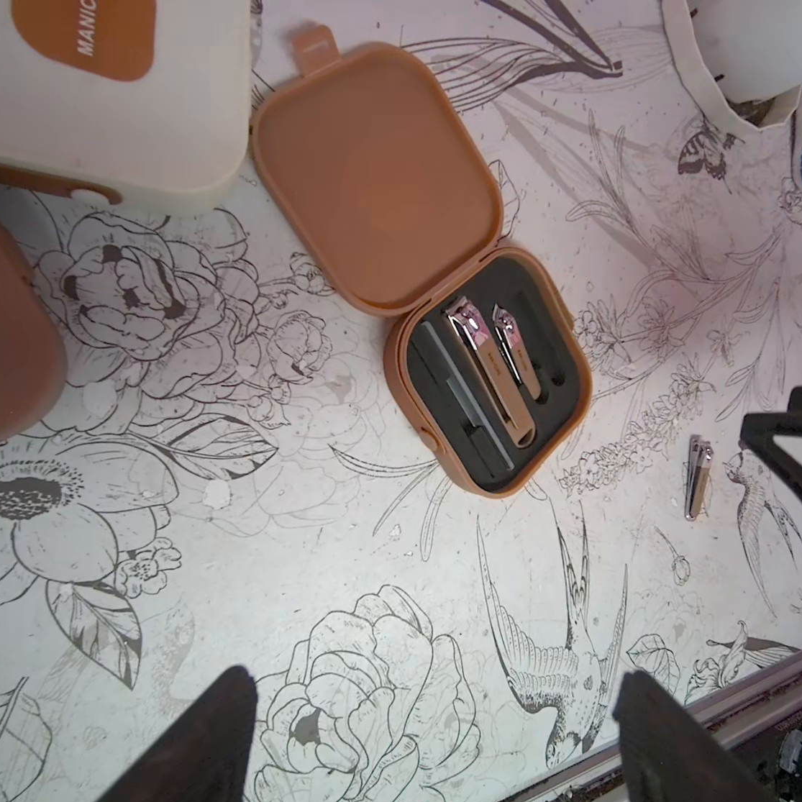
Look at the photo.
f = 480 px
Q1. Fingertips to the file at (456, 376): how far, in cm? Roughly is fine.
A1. About 17 centimetres

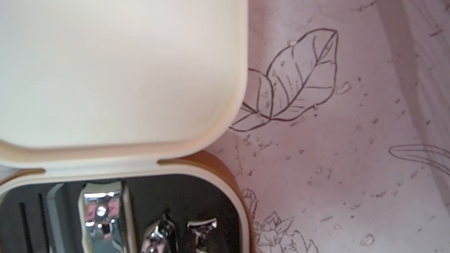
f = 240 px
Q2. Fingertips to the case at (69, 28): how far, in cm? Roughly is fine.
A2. About 9 centimetres

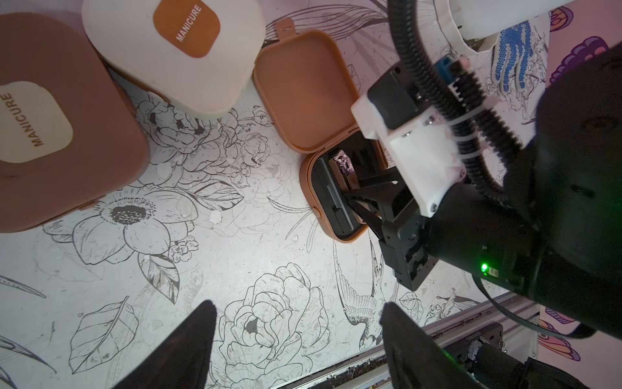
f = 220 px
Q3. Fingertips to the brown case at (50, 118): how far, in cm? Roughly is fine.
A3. About 19 centimetres

